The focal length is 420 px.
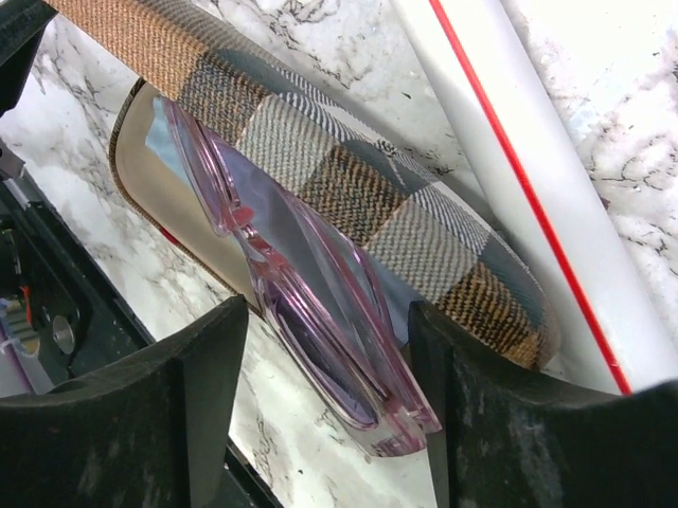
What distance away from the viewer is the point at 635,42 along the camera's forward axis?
107mm

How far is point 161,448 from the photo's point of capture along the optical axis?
3.25 inches

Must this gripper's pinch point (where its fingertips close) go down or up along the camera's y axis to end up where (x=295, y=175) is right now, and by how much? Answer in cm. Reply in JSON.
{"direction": "up", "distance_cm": 3.9}

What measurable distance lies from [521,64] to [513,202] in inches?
1.41

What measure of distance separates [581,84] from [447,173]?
0.045 meters

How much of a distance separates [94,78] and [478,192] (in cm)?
23.4

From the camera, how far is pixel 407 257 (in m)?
0.093

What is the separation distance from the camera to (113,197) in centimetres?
25.2

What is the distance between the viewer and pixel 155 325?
253 millimetres

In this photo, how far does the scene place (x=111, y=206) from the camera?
256 millimetres

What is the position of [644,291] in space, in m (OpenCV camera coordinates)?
(0.077, 0.009, 0.104)

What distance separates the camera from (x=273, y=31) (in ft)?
0.549

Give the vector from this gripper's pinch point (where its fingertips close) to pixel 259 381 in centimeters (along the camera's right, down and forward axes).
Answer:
(-3.6, 4.4, 6.1)

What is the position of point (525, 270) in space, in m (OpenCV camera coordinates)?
(0.045, 0.003, 0.101)

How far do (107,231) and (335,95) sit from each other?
188 mm

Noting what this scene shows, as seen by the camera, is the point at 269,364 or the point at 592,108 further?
the point at 269,364

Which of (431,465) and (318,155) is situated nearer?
(318,155)

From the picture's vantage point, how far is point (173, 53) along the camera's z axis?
4.01 inches

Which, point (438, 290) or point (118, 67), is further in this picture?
point (118, 67)

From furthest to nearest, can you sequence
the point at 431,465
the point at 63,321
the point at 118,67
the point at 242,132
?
the point at 63,321 > the point at 118,67 > the point at 431,465 > the point at 242,132

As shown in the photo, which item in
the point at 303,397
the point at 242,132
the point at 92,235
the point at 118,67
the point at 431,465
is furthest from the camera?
the point at 92,235

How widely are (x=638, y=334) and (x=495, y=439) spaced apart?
0.057m

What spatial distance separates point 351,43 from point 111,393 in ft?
0.444

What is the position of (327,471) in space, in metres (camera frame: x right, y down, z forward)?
(-0.007, 0.102, 0.195)

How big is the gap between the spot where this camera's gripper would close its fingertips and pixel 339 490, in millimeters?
101

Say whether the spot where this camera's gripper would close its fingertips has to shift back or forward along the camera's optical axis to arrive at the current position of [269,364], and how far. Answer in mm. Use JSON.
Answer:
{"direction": "forward", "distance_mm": 55}

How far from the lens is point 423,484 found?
0.549ft
